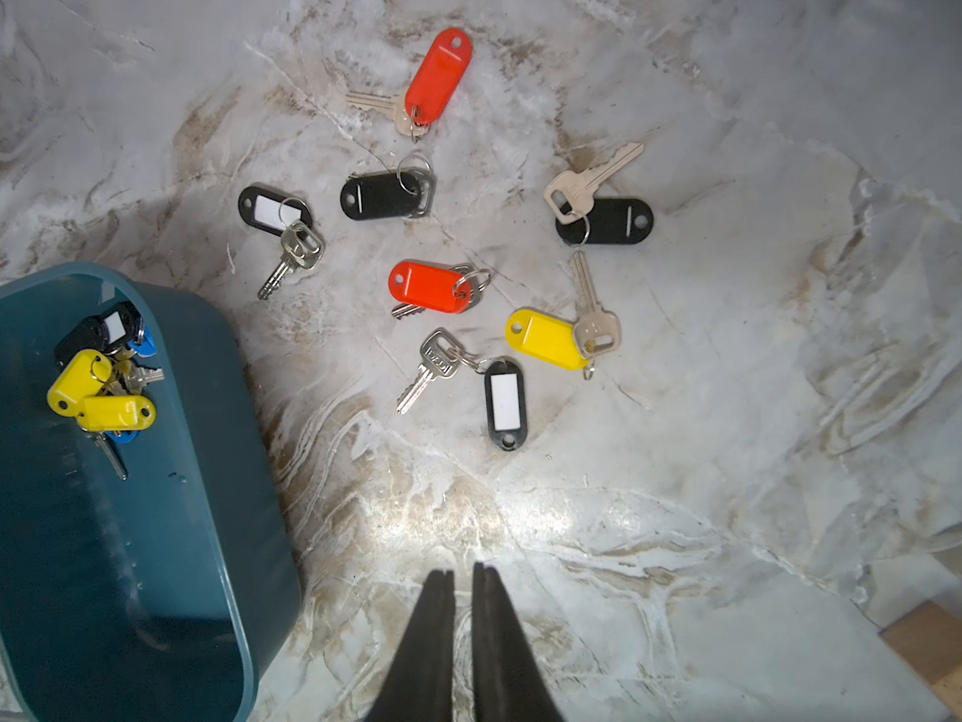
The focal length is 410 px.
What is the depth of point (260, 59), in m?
0.239
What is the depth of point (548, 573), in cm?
23.7
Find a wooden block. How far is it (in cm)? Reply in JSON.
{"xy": [943, 665], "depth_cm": 18.1}
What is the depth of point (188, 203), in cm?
25.6
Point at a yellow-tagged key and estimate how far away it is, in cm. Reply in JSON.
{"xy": [539, 334], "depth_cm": 22.2}
